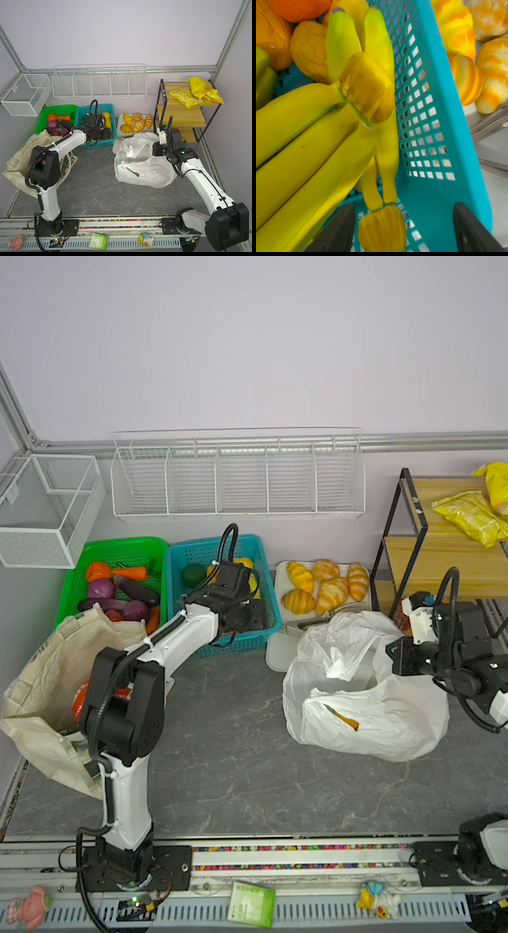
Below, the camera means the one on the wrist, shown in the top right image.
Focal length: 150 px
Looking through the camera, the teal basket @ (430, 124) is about 13 centimeters away.
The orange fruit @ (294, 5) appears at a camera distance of 16 centimeters.
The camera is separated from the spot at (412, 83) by 15 centimeters.
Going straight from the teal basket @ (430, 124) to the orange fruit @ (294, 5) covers 17 centimeters.
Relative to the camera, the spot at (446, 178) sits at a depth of 12 centimeters.
